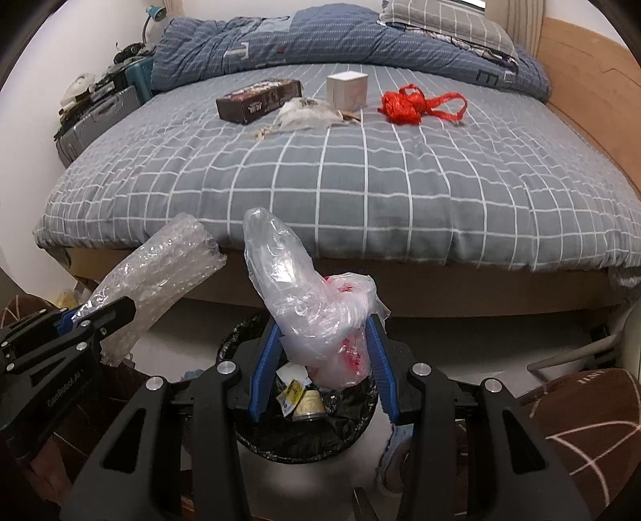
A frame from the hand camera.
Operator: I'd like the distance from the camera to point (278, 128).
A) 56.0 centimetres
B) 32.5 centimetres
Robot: B
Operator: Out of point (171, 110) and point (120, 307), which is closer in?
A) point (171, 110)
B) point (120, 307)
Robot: B
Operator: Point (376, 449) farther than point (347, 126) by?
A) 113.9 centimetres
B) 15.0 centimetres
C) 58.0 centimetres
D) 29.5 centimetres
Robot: B
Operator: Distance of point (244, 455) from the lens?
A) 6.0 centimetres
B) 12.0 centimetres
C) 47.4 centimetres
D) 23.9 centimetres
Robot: C
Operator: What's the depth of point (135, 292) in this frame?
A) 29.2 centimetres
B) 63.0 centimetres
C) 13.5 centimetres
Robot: C
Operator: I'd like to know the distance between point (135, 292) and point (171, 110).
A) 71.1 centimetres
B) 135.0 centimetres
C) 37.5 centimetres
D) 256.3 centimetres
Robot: A
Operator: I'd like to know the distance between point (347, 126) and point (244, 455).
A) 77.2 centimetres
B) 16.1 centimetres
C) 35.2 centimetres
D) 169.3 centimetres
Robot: A
